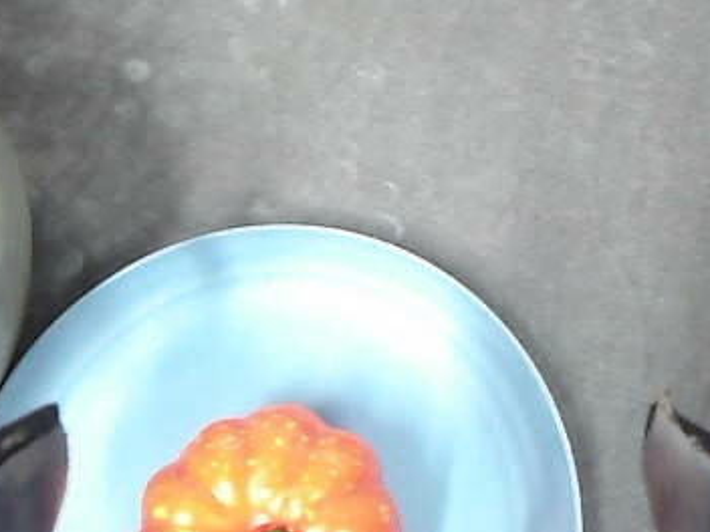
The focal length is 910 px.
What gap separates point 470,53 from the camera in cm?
38.2

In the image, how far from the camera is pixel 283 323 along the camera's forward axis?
333mm

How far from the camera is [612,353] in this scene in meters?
0.328

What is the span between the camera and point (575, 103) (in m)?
0.369

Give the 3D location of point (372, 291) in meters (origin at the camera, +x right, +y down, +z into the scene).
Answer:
(0.006, 0.009, 0.329)

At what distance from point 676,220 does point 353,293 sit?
0.415ft

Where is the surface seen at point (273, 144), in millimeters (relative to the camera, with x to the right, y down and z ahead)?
(-33, -50, 370)

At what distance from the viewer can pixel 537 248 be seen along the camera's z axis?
1.132 feet

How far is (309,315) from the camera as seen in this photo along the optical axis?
0.333 meters

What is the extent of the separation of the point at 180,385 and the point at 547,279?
0.141m

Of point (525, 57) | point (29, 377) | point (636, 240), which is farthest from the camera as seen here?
point (525, 57)

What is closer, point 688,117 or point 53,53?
point 688,117

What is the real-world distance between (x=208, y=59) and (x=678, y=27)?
198 mm

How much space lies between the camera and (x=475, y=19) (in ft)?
1.274

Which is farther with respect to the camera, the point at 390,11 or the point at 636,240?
the point at 390,11

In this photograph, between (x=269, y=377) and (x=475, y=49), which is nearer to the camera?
(x=269, y=377)

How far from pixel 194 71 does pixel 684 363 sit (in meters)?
0.228

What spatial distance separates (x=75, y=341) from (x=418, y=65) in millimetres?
178

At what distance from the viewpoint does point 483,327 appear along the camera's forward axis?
0.312 meters

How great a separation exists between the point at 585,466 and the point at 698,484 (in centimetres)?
22.3

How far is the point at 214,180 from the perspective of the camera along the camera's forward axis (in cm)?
36.5

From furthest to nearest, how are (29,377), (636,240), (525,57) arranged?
1. (525,57)
2. (636,240)
3. (29,377)

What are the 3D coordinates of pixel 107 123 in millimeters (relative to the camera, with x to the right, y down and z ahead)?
(-103, -59, 378)
